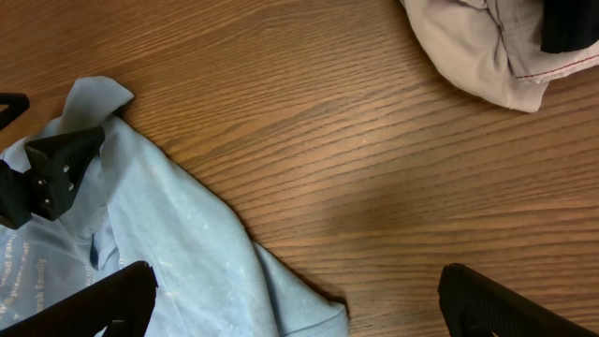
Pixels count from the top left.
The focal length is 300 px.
(1) Measure how far the spot at column 379, row 139 and the spot at column 80, row 263 are from each other. Give it in cm. Just the number.
Solution: 35
(2) Is the spot at column 298, row 68 more than 60 centimeters from where the picture was taken?
Solution: No
(3) Tell me if the spot at column 47, row 124 is farther away than the spot at column 430, row 208.
Solution: Yes
(4) Depth reading at the spot at column 379, row 139, in cm? Just the number.
Solution: 26
(5) Of the spot at column 80, row 263 and the spot at column 562, row 310, which lies nearer to the camera?
Solution: spot at column 562, row 310
